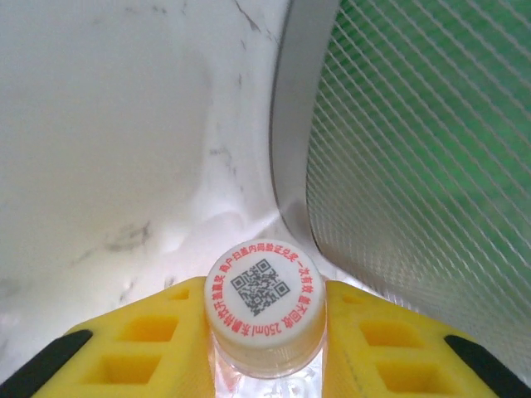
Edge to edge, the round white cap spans 0.028 metres.
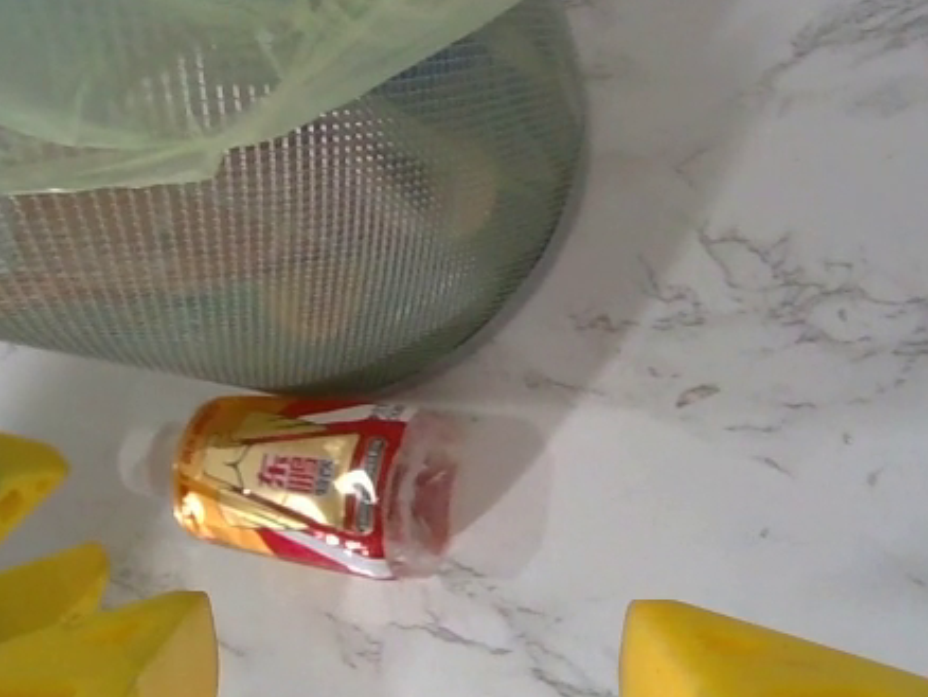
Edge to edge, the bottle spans 0.055 metres.
